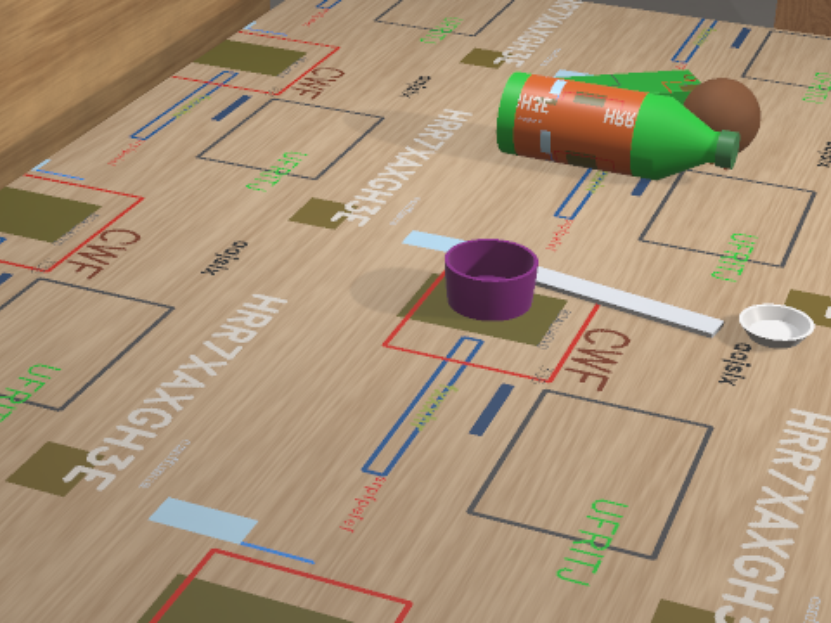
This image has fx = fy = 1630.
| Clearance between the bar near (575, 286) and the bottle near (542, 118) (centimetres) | 16 cm |
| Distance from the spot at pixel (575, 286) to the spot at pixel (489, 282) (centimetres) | 9 cm |
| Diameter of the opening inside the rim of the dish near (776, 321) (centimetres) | 5 cm |
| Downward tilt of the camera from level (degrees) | 29 deg |
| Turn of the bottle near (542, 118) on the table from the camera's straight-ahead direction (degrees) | 68 deg |
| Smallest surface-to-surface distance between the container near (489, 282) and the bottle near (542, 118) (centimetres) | 19 cm |
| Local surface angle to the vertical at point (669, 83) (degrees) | 88 deg |
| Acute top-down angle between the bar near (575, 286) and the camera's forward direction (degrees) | 59 deg |
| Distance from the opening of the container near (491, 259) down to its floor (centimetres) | 3 cm |
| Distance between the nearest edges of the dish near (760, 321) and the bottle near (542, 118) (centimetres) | 20 cm |
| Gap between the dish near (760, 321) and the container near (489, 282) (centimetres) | 14 cm |
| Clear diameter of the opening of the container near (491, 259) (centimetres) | 6 cm |
